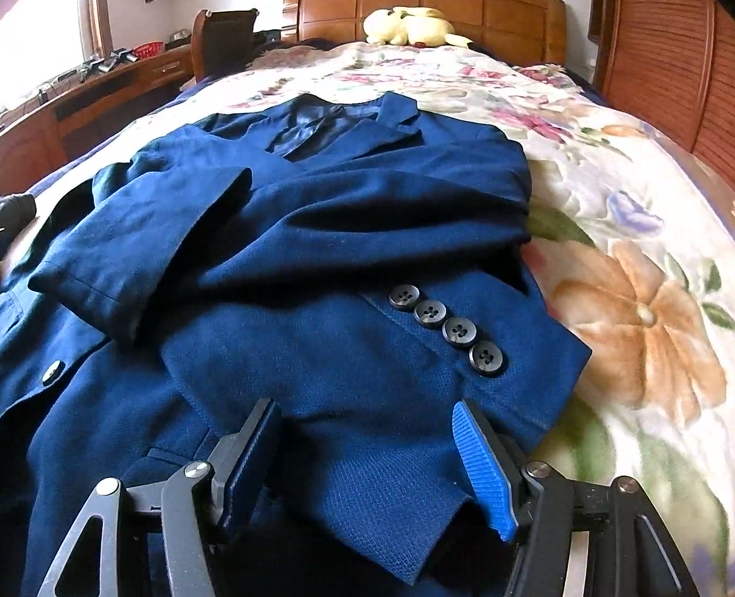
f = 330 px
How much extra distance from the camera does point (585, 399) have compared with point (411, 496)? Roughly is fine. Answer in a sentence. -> The extra depth of point (585, 399) over point (411, 496) is 2 inches.
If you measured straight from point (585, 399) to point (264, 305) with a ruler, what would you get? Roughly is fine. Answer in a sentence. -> The 3D distance between point (585, 399) and point (264, 305) comes to 6 inches.
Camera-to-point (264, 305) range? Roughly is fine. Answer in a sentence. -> From the look of it, point (264, 305) is 5 inches from the camera.
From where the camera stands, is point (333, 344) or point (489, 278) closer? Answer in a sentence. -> From the camera's viewpoint, the closer of point (333, 344) and point (489, 278) is point (333, 344).
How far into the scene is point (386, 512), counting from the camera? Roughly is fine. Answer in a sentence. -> Looking through the camera, point (386, 512) is about 3 inches away.
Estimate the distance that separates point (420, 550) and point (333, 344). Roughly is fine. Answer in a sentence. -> A straight line from point (420, 550) to point (333, 344) would be 3 inches long.
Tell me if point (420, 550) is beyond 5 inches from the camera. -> no
